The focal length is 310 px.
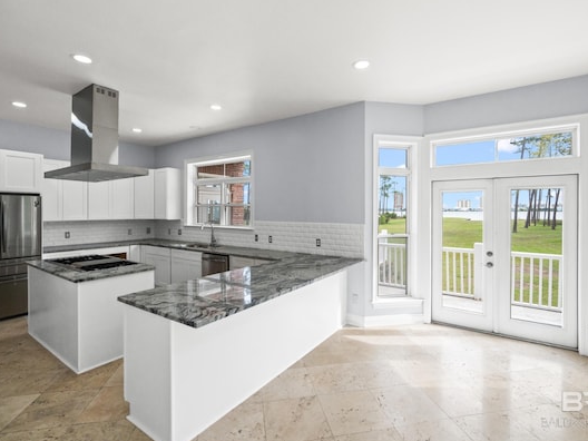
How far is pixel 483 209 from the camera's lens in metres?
3.75

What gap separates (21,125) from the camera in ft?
16.0

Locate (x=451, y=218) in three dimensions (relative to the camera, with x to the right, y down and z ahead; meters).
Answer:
(2.03, -0.03, 3.96)

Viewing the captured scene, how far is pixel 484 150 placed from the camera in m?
3.70

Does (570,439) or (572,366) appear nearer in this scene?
(570,439)

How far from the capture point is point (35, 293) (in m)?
3.48

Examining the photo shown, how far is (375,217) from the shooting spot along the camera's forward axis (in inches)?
154

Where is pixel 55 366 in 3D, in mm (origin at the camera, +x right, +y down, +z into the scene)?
(-2241, 1370, 2941)

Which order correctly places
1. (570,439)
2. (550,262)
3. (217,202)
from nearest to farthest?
(570,439) → (550,262) → (217,202)

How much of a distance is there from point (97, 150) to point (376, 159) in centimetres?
324

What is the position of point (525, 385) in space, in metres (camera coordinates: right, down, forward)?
(1.94, 1.39, 2.61)

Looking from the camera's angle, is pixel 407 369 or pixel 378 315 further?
pixel 378 315

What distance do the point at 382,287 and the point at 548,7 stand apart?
3288 millimetres

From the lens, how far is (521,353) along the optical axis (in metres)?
3.20

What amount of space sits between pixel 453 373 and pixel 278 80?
3.33 m

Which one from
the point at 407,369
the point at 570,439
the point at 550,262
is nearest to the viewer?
the point at 570,439

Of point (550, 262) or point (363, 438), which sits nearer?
point (363, 438)

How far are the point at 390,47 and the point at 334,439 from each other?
9.91ft

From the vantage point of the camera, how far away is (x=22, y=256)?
4.29 meters

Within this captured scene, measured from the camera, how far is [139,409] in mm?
2119

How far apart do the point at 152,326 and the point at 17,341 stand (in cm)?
278

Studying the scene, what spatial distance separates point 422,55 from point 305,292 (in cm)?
250

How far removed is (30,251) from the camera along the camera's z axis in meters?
4.37
